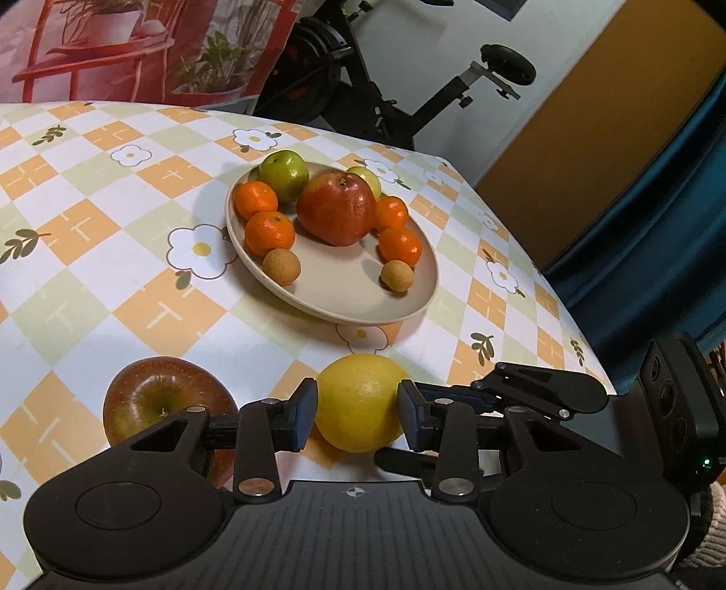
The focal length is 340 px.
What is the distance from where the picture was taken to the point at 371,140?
1177mm

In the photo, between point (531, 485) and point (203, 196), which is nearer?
point (531, 485)

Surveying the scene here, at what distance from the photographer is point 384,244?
1.001 ft

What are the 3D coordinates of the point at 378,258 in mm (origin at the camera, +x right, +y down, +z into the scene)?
(20, -46, 314)

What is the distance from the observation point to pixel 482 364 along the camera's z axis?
29.9 cm

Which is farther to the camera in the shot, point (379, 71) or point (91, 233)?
point (379, 71)

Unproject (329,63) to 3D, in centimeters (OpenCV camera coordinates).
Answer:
(-9.9, -89.3, 101.1)

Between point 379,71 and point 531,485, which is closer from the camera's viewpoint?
point 531,485

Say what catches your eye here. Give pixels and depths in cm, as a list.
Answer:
- dark red apple [166,400]: 11.4 cm
- exercise bike [360,104]: 110.5 cm
- lemon [361,403]: 15.1 cm
- checked tablecloth [136,272]: 19.5 cm

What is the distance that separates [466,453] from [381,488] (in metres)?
0.023

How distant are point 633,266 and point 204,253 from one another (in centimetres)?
79.3

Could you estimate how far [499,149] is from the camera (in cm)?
124.1

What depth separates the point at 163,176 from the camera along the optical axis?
0.842ft

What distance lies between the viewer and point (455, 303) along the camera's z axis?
1.101ft

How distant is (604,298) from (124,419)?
0.849 meters

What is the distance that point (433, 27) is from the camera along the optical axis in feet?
3.335

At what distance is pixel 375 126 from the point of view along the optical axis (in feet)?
3.578

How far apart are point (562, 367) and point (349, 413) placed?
0.340 m
